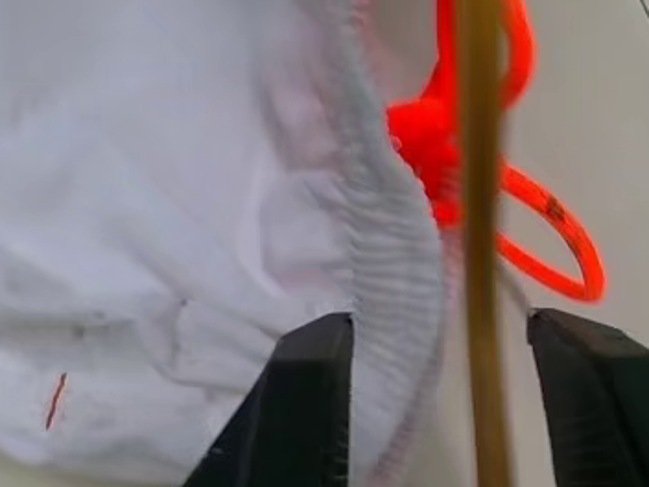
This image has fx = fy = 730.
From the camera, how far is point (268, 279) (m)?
~0.145 m
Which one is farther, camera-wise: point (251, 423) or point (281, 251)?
point (281, 251)
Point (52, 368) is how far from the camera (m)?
~0.149 m
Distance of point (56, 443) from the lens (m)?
~0.145 m
